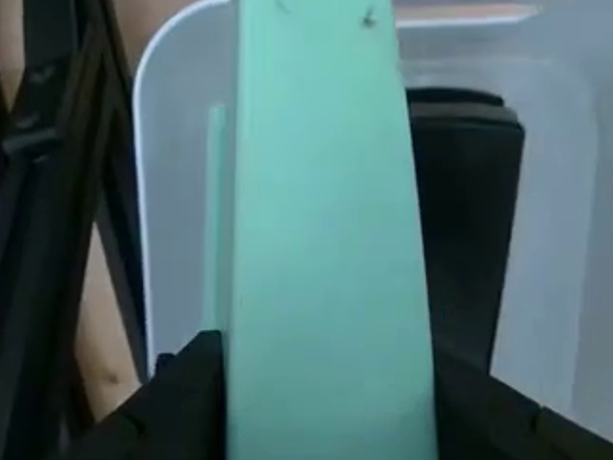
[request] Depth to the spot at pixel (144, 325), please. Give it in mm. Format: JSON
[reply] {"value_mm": 241}
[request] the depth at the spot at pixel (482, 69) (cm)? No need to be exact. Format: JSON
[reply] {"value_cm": 22}
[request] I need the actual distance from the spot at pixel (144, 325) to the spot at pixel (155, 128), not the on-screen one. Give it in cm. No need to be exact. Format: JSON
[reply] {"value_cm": 10}
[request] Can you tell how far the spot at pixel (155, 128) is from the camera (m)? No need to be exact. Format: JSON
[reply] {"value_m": 0.18}
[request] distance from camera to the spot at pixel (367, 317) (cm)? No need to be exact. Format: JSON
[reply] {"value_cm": 9}
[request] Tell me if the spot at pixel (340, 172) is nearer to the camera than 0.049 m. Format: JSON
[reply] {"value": false}
